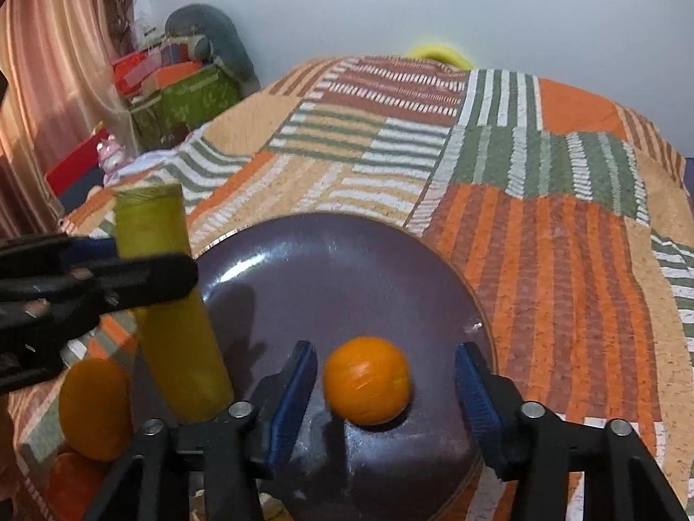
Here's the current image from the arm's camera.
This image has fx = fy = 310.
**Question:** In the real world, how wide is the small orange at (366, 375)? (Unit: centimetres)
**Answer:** 3.6

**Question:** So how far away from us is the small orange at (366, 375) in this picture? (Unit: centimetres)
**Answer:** 11.9

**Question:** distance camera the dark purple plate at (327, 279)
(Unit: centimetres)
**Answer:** 17.7

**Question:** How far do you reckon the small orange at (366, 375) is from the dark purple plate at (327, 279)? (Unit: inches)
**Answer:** 2.9

